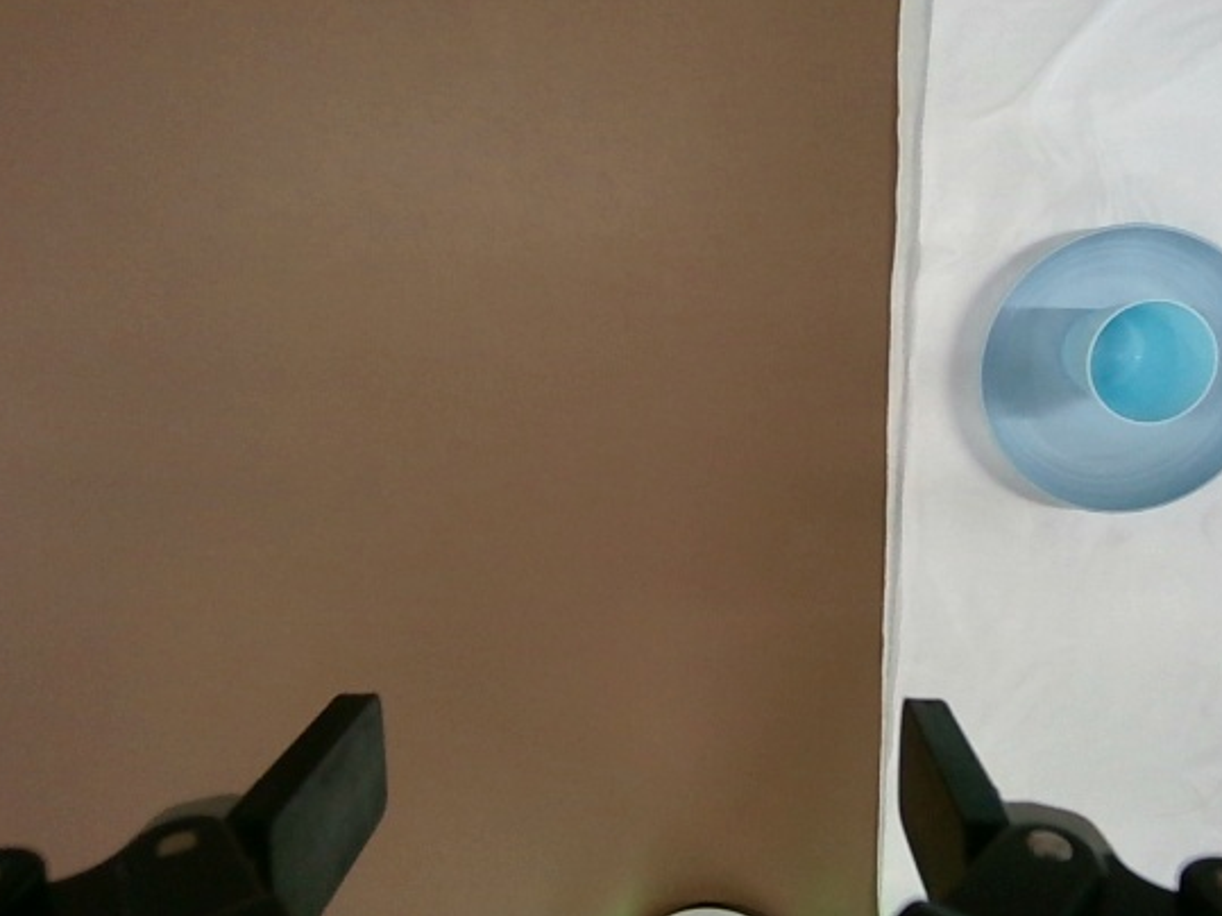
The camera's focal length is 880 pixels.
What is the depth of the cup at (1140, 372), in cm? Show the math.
Physical span ≈ 7.8 cm
Opposite edges: (1140, 302), (1140, 422)
Span in pixels = 422 - 302 = 120 px
Distance = focal length × physical span / span in pixels = 880 × 7.8 / 120 = 57.2 cm
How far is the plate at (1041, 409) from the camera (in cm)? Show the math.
Physical span ≈ 19.8 cm
Opposite edges: (1127, 225), (1127, 511)
Span in pixels = 511 - 225 = 286 px
Distance = focal length × physical span / span in pixels = 880 × 19.8 / 286 = 60.9 cm
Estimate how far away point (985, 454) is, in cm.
63.2
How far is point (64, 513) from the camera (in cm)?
69.1
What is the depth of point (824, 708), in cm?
67.7
